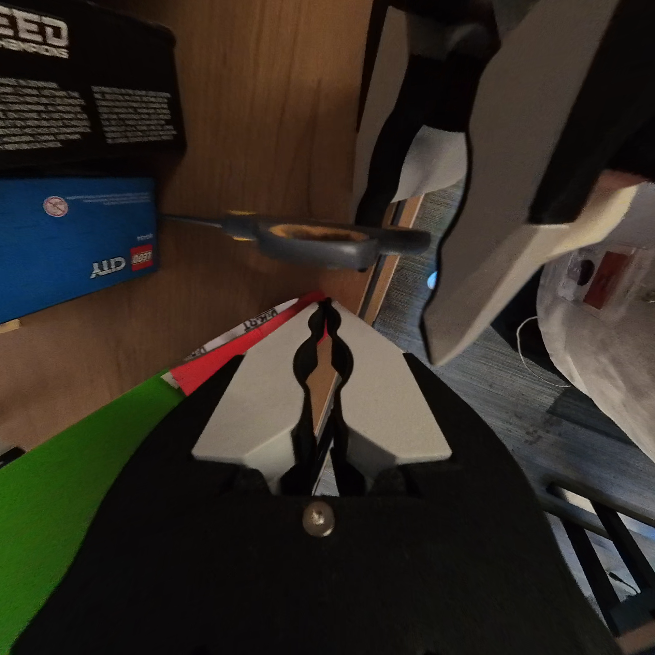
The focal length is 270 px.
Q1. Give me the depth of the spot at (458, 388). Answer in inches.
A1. around 57.8 in

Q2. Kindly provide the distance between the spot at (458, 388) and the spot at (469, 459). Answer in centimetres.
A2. around 158.2 cm

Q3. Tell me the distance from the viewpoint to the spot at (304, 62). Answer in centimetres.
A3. around 15.0 cm

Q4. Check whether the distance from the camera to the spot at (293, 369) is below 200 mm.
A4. yes

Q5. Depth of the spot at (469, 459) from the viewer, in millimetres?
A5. around 64 mm

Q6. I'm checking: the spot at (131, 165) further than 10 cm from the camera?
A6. yes

